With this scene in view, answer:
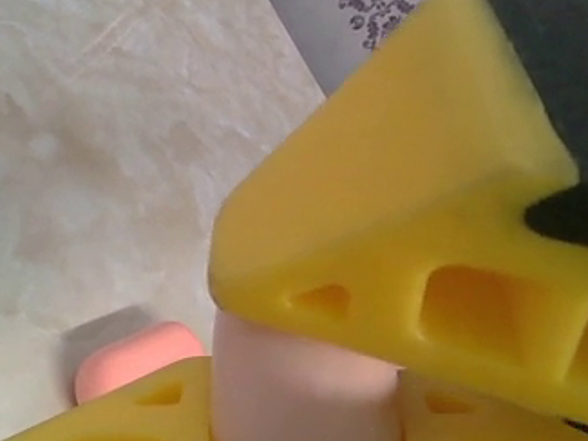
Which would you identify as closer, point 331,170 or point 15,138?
point 331,170

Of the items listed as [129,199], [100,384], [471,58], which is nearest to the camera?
[471,58]

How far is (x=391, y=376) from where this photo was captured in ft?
0.243

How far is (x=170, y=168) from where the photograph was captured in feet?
1.208

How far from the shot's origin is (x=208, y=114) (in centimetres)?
43.2

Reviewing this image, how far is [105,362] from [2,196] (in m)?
0.076

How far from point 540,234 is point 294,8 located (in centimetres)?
68.1

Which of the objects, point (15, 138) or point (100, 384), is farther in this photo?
point (15, 138)

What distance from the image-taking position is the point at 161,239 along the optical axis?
0.334m

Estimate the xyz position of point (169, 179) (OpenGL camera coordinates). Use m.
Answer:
(-0.063, 0.021, -0.362)

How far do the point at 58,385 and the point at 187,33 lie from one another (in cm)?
27.8

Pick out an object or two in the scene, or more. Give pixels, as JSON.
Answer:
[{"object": "orange-pink case", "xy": [138, 360]}]

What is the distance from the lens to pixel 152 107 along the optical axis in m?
0.382

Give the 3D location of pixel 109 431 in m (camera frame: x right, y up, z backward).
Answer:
(-0.018, -0.021, -0.073)

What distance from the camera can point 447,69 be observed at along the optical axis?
0.062 metres

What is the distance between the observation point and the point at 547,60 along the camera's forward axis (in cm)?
5.9

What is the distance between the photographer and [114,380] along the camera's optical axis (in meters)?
0.245

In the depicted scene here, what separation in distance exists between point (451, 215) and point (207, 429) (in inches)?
1.39
